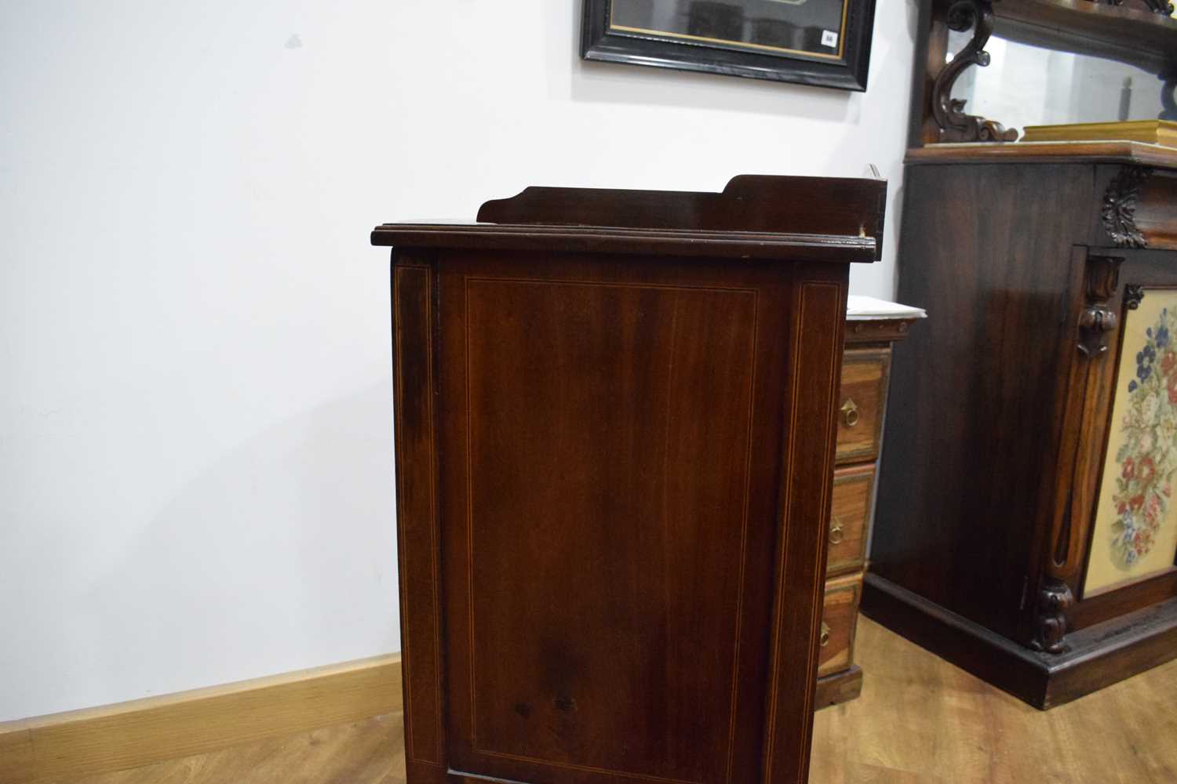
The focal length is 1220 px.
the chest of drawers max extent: 2.0 ft
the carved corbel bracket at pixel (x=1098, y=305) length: 0.5 ft
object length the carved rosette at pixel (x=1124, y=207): 0.4 ft
